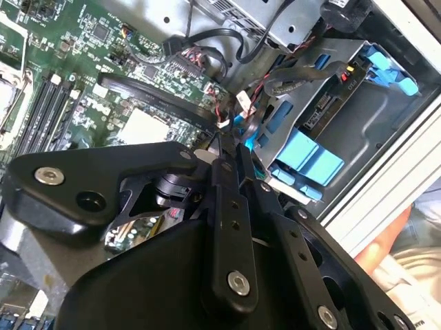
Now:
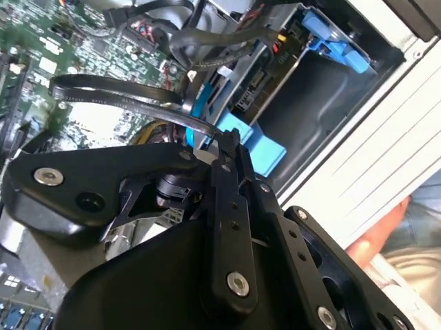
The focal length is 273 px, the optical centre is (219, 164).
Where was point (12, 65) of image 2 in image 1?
[72, 92]
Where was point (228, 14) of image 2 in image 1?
[285, 46]
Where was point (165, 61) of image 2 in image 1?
[210, 84]
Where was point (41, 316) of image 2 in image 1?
out of view
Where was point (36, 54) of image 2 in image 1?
[90, 80]
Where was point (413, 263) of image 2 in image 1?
[418, 263]
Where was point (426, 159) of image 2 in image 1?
[433, 164]
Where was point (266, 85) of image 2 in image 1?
[330, 107]
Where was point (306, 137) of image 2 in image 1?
[354, 149]
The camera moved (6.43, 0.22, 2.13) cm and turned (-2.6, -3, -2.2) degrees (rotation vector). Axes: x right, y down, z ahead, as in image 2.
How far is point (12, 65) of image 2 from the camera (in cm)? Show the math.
In image 1: (72, 92)
Lens distortion: small
Without the rotation = (72, 92) rotated by (2.6, 3, 2.2) degrees = (91, 75)
Parallax in x = 91 − 12 = 79 px
Pixels from centre = 91 − 219 = -128 px
Depth = (focal length × move right − pixels from centre × move ahead) ÷ parallax = (273 × 6.43 − (-128) × 2.13) ÷ 79 = (1755.39 − (-272.64)) ÷ 79 = 2028.03 ÷ 79 = 25.7 cm
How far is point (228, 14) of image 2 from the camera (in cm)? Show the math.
In image 1: (285, 46)
Lens distortion: small
Without the rotation = (285, 46) rotated by (2.6, 3, 2.2) degrees = (307, 32)
Parallax in x = 307 − 228 = 79 px
Pixels from centre = 307 − 219 = 88 px
Depth = (focal length × move right − pixels from centre × move ahead) ÷ parallax = (273 × 6.43 − 88 × 2.13) ÷ 79 = (1755.39 − 187.44) ÷ 79 = 1567.95 ÷ 79 = 19.8 cm
